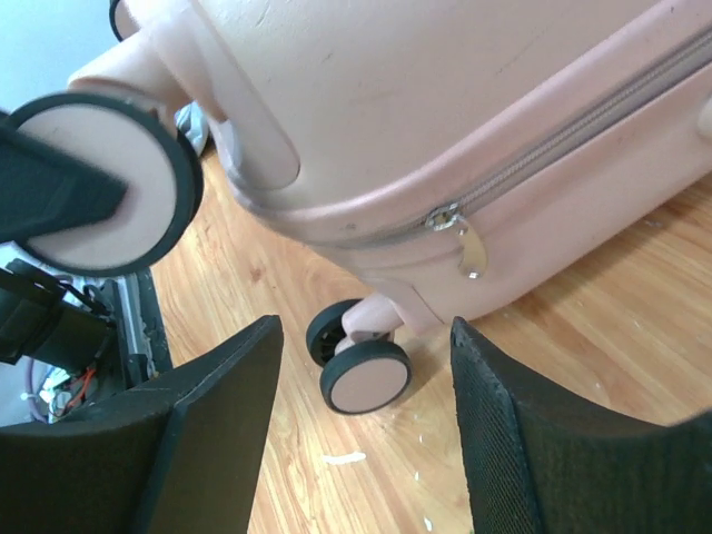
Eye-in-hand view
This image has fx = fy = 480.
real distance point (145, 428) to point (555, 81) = 156 mm.
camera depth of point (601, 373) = 251 mm.
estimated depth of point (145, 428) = 68 mm.
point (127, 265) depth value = 147 mm.
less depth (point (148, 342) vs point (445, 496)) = Point (445, 496).
